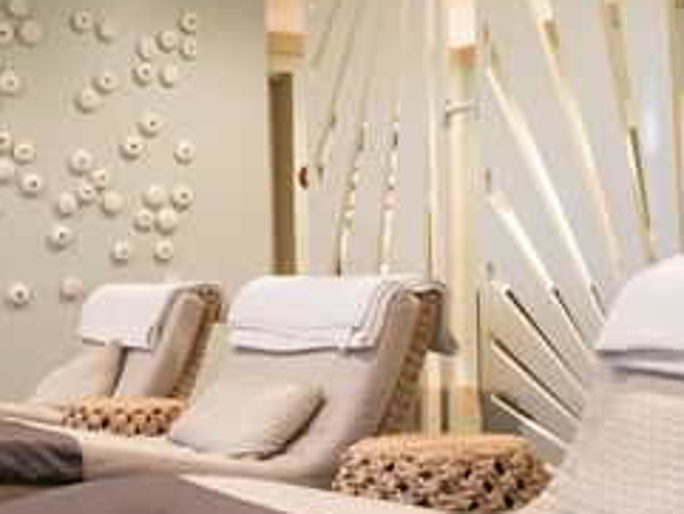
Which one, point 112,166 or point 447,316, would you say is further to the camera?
point 112,166

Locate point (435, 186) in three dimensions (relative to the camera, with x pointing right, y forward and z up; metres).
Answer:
(0.27, 3.59, 0.20)

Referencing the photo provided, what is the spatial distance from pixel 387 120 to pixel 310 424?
1128 mm

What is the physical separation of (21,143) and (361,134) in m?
2.37

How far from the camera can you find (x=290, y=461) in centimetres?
294

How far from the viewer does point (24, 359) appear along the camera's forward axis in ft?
18.6

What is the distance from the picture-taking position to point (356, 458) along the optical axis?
246 cm

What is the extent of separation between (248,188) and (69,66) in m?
1.10

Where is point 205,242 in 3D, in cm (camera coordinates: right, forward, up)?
(-70, 620, 7)

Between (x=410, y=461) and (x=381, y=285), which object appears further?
(x=381, y=285)

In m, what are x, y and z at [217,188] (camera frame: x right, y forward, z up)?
(-0.64, 6.25, 0.35)

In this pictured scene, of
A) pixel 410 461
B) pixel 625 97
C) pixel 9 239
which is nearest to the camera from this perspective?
pixel 410 461

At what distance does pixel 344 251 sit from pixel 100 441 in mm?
1505

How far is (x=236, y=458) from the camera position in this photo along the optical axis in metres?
2.93

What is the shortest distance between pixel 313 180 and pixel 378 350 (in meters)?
1.27

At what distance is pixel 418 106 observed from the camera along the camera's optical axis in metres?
3.64

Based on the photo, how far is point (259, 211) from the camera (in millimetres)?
6380

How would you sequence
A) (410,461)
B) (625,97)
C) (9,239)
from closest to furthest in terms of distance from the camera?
(410,461) < (625,97) < (9,239)

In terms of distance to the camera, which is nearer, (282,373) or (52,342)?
(282,373)

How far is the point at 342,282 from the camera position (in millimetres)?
3286

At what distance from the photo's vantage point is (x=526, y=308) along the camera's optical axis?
312 centimetres

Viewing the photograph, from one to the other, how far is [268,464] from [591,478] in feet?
3.56

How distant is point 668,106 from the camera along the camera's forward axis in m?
2.71
